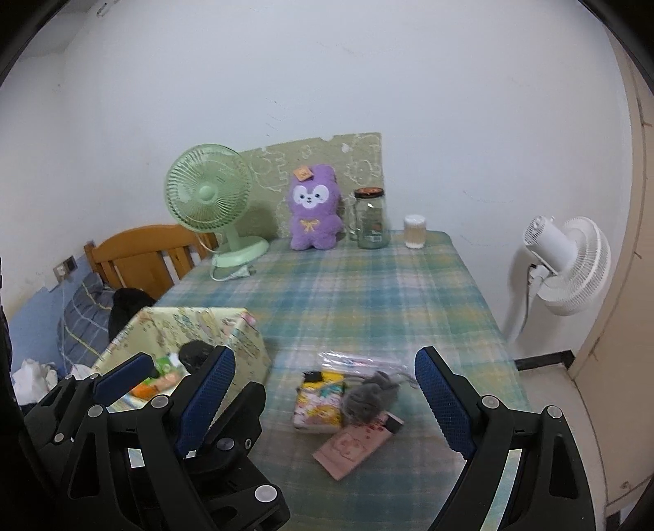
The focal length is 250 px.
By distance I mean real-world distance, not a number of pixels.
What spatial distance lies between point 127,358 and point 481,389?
0.47 metres

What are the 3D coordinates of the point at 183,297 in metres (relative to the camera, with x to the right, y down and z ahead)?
(-0.339, 0.071, 0.526)

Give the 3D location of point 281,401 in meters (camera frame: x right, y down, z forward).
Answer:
(-0.054, 0.163, 0.270)

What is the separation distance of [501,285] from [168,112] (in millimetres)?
1260

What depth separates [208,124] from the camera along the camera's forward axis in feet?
2.03

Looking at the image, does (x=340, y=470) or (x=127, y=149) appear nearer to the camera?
(x=340, y=470)

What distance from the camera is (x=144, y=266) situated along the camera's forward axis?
897mm

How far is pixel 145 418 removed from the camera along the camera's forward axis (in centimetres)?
5.5

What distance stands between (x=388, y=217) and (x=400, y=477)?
0.62 meters

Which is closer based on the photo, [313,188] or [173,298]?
[173,298]

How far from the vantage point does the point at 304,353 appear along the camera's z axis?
340mm

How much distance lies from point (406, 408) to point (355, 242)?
0.48m

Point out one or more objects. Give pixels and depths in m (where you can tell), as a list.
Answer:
- white standing fan (567, 266)
- purple plush (314, 208): 0.611 m
- pink packet (350, 445): 0.202 m
- clear plastic bag (354, 361)

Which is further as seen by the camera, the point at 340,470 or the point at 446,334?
the point at 446,334

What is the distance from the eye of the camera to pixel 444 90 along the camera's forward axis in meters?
0.49

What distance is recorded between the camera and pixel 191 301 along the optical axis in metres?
0.51

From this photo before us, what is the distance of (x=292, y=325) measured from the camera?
0.40 meters

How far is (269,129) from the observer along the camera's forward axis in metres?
0.62
